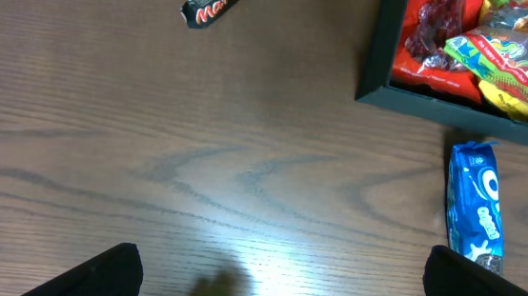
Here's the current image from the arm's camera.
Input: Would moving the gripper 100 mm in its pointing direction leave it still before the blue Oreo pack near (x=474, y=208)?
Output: yes
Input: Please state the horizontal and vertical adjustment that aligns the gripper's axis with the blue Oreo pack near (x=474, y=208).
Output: 19.0 cm right and 11.1 cm down
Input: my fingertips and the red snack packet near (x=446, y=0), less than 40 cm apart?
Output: yes
